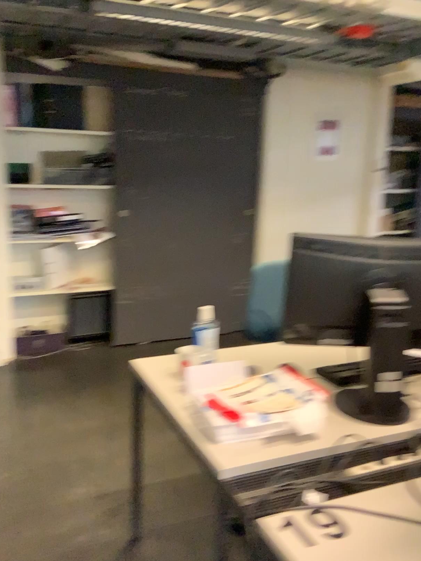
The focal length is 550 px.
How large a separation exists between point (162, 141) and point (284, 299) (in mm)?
2793

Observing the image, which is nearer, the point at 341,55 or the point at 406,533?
the point at 406,533

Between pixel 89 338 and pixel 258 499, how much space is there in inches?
132

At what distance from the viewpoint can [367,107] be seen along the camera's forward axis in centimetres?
488

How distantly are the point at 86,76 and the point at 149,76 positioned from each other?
0.46 metres

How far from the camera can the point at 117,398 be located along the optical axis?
3479 millimetres

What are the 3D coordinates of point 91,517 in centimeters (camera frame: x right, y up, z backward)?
(-49, -98, -233)

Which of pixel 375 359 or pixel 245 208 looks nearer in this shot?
pixel 375 359

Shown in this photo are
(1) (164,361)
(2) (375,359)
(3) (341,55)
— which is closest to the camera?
(2) (375,359)

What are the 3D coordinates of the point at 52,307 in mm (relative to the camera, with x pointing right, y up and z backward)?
(-1247, -212, -4392)

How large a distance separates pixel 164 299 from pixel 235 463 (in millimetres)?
3106

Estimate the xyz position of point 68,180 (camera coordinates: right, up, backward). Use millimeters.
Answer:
(-1063, 753, -4118)

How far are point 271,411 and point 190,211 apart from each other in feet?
9.92

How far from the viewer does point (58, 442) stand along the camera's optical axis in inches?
114

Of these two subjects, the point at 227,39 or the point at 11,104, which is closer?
the point at 227,39

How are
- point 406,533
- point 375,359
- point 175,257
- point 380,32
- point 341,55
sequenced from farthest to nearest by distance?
point 175,257, point 341,55, point 380,32, point 375,359, point 406,533

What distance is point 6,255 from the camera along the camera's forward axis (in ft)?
13.1

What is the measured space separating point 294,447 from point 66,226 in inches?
123

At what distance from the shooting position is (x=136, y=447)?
7.34ft

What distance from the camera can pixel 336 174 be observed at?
489cm

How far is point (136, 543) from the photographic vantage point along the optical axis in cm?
219

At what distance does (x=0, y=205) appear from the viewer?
12.4 ft

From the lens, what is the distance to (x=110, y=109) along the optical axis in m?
4.10
